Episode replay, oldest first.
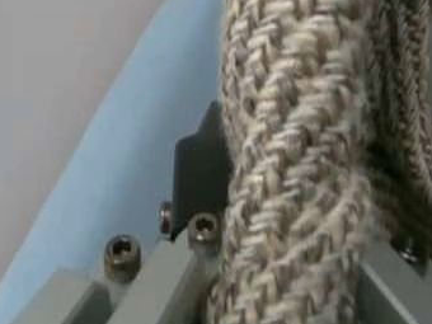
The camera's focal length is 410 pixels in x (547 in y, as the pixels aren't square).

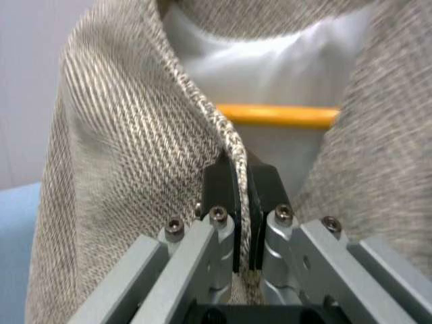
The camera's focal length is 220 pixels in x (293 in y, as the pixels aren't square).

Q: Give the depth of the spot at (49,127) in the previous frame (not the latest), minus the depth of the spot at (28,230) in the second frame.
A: 13.6 cm
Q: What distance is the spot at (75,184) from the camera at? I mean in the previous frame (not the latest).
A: 50.6 cm
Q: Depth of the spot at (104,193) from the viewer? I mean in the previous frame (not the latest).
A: 50.2 cm
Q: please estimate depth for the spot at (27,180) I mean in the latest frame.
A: 49.6 cm
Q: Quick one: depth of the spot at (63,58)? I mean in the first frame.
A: 57.8 cm
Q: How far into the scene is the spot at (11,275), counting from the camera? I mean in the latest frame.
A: 40.6 cm
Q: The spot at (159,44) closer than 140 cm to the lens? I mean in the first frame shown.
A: Yes
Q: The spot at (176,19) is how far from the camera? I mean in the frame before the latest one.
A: 62.2 cm
